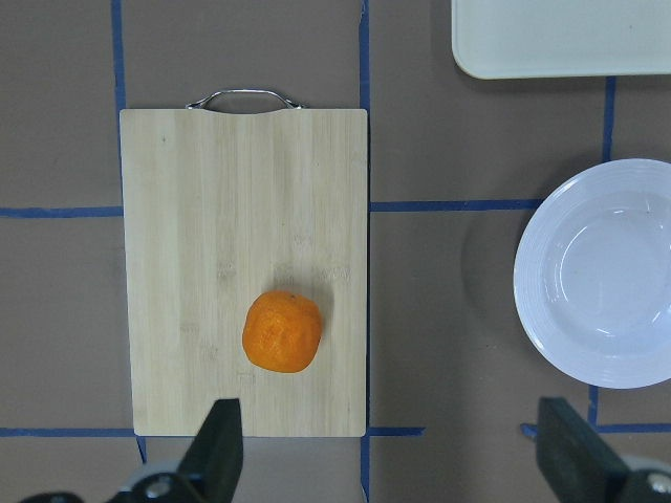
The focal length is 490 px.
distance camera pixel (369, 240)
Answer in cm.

It's about 49.4 cm away.

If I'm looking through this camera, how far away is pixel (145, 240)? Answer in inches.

19.1 in from the camera.

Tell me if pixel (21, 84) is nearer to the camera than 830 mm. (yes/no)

Yes

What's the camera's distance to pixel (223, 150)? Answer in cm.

47.5 cm or so.

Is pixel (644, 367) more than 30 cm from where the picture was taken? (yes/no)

Yes

